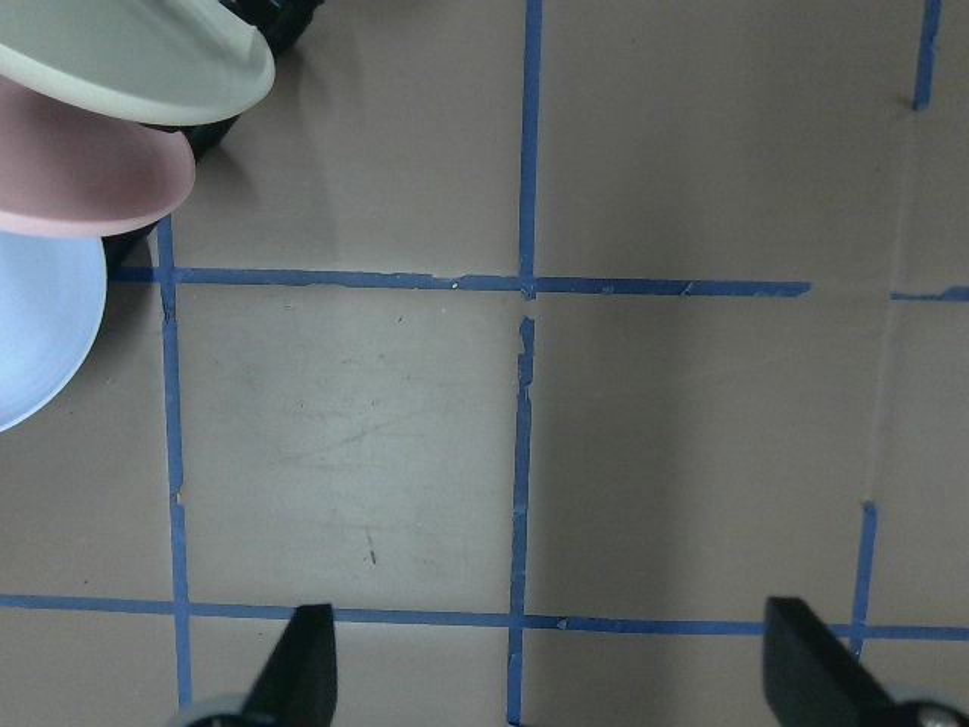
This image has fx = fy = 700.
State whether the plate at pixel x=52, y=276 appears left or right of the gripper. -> left
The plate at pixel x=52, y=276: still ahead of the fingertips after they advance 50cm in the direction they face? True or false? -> False.
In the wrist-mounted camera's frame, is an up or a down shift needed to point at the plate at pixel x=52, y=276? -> up
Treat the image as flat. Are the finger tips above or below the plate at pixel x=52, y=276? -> Below.
